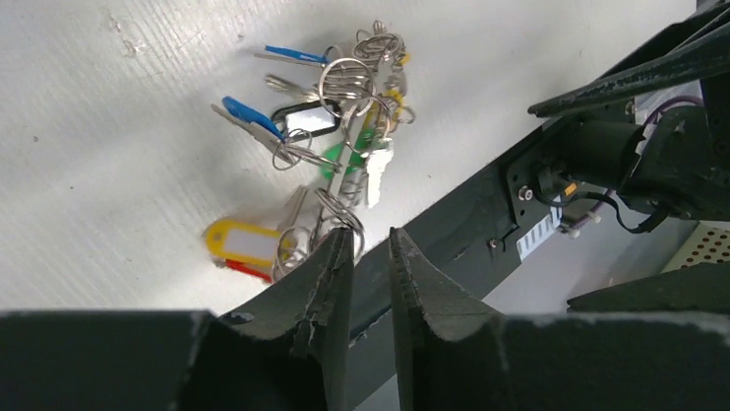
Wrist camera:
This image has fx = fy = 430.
If I slice the image with a vertical cut through the gripper, which piece, right or left, would contain the yellow tag located at x=240, y=242?
=> Left.
Should the camera swing right or left to carry the blue tag located at x=240, y=110 away from the centre of the view?
=> Right.
To put the yellow tag located at x=240, y=242 dead centre, is aiming the camera a bit more to the right the correct fix?
=> No.
Relative to the blue tag located at x=240, y=110, is a rightward gripper move in the camera view a move toward or away from it?
=> Away from.
